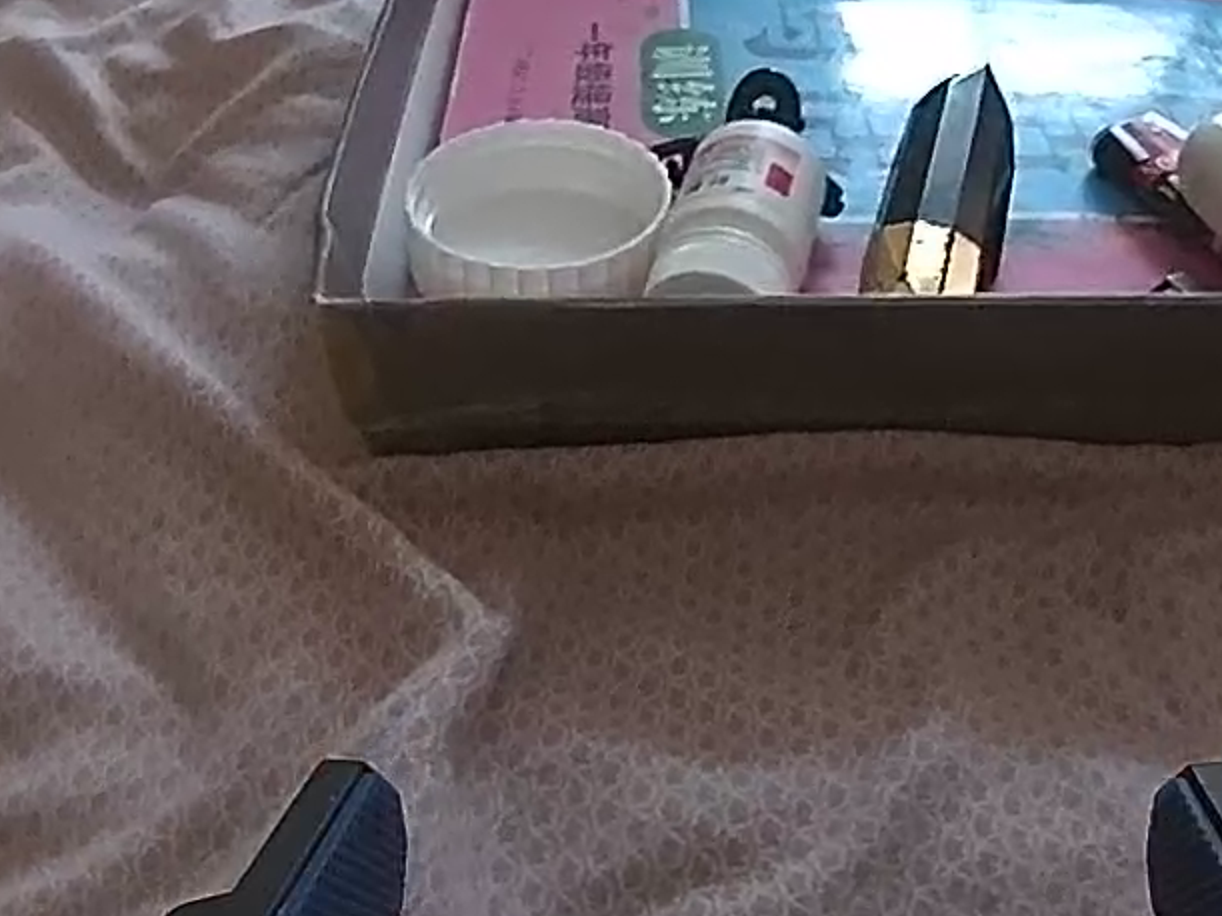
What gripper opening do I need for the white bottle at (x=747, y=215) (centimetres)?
2.5 centimetres
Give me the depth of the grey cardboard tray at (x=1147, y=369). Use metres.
0.207 metres
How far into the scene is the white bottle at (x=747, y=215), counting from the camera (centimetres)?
21.0 centimetres
